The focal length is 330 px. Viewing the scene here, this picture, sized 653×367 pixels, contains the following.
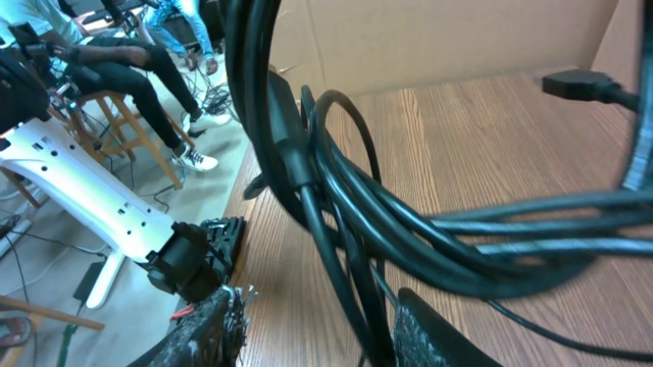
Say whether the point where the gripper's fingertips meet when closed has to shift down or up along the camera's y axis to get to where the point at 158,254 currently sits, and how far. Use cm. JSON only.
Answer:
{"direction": "down", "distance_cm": 6.0}

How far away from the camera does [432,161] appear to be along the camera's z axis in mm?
666

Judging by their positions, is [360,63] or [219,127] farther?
[219,127]

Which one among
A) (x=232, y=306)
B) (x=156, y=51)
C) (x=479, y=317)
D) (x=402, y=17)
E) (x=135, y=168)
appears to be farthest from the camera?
(x=135, y=168)

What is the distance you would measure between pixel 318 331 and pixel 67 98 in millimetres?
1633

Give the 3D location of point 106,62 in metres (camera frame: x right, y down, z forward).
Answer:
(-1.098, -0.602, 1.661)

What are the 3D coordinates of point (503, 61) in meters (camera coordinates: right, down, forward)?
(0.446, -0.297, 0.815)

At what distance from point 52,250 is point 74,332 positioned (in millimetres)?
701

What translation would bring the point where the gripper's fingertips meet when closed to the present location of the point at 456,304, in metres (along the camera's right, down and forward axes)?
(0.187, 0.138, 0.368)

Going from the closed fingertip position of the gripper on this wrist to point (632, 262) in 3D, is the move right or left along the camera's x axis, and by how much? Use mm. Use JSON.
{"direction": "right", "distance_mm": 425}

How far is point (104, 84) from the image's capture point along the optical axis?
1619mm

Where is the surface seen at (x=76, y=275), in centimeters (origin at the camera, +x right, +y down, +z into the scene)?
(-132.8, 50.7, 175.9)

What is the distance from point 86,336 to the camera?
1.487m

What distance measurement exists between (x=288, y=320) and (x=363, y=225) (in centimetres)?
46.3

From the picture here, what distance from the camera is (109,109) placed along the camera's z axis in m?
2.259

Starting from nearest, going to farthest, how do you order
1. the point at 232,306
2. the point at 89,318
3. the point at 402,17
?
the point at 232,306, the point at 402,17, the point at 89,318

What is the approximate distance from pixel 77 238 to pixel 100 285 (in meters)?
0.529

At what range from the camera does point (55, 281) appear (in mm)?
1763

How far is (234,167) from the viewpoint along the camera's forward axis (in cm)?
217.8

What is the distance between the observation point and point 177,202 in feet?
6.758

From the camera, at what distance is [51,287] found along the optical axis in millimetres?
1740

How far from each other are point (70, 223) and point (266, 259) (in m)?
2.120

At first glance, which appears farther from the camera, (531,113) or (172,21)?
(172,21)

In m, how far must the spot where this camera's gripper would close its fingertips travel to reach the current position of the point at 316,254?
0.486

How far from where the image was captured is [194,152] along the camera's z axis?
7.232ft

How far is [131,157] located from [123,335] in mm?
1462

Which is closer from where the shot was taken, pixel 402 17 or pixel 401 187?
pixel 401 187
